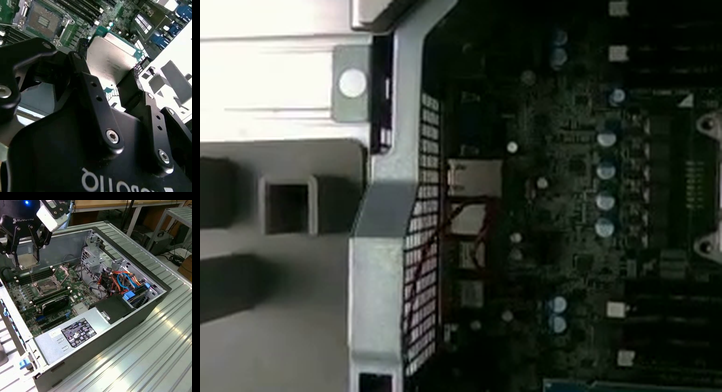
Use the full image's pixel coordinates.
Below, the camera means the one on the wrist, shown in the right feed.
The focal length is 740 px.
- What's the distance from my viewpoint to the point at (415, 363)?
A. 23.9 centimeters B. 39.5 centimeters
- A
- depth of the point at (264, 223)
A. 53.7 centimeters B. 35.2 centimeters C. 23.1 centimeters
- B
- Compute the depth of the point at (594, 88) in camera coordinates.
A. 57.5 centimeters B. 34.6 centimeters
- B
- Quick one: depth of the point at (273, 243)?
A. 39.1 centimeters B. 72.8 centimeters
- A
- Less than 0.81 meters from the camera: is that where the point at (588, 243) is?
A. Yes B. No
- A
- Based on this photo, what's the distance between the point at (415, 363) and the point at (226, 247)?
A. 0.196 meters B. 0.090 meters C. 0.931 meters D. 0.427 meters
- A
